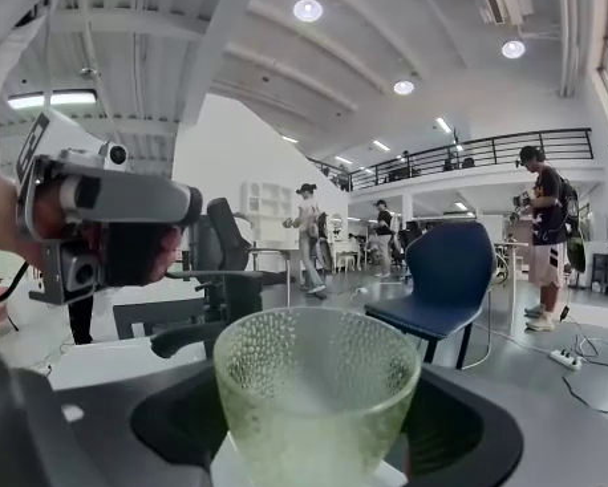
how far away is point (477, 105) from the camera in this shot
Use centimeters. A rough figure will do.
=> 394 cm
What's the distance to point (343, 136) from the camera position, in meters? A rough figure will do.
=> 7.82 m
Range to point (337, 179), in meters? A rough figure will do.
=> 7.74 m
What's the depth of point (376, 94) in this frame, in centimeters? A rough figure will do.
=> 585 cm
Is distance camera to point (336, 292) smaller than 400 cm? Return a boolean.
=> true
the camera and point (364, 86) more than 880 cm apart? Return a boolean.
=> false
